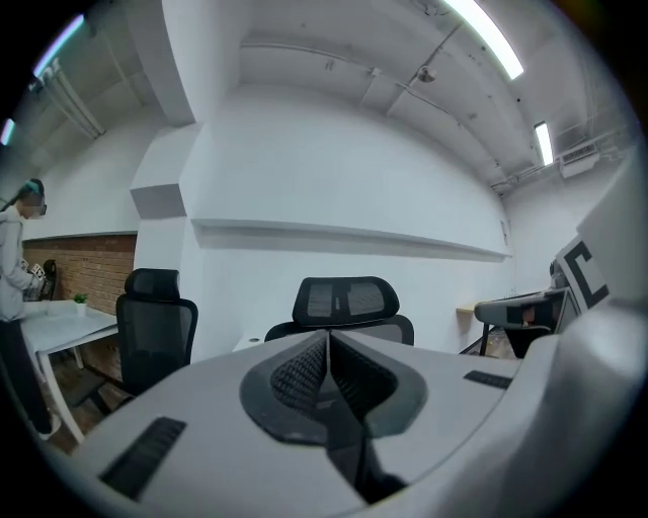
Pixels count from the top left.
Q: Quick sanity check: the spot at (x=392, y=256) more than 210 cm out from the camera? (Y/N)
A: N
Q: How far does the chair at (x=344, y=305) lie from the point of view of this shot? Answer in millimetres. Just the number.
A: 494
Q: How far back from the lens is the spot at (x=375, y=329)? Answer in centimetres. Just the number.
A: 48.9
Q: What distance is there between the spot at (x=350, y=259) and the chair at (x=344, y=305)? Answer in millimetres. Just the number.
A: 625
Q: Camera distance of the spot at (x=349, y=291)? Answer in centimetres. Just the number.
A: 52.3
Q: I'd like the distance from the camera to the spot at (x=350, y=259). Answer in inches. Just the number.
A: 42.9
